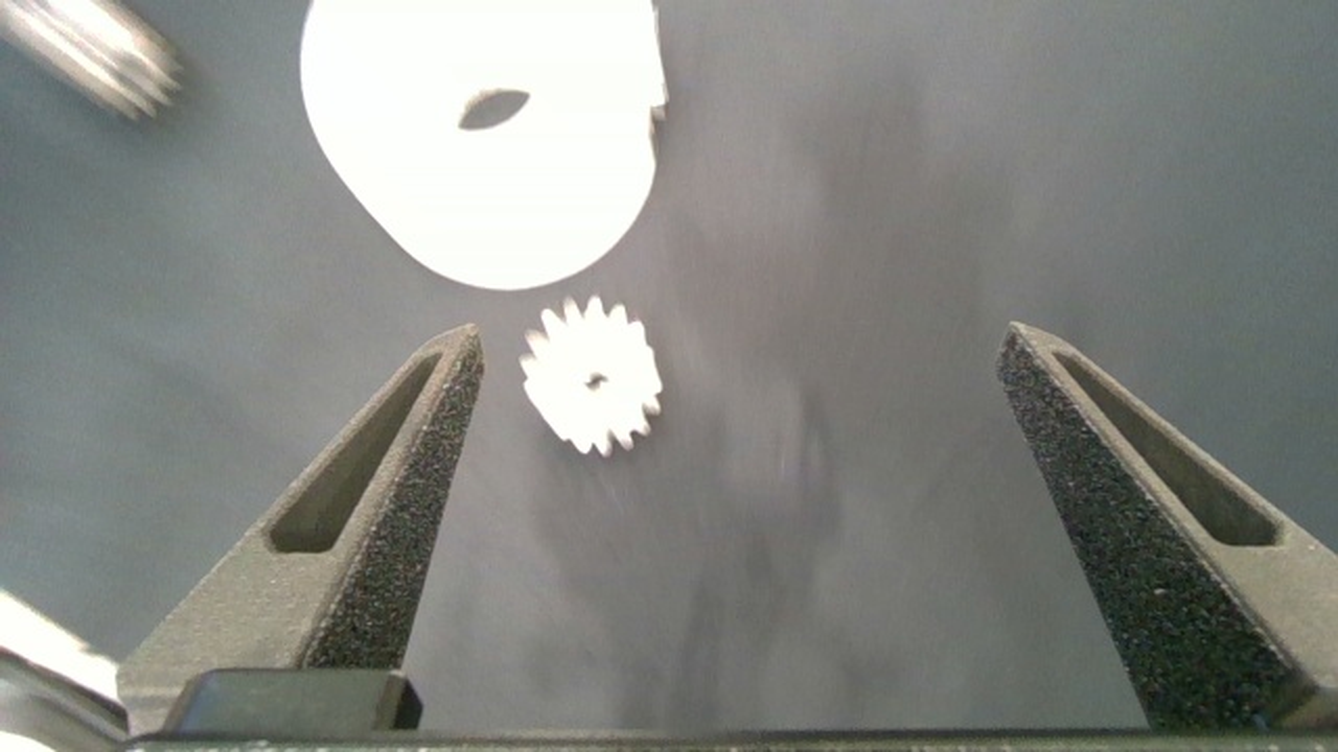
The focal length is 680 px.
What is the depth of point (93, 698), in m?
0.304
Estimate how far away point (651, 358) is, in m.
0.309
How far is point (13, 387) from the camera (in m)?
0.314
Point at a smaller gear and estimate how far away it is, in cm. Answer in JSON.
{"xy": [592, 377], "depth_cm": 30.5}
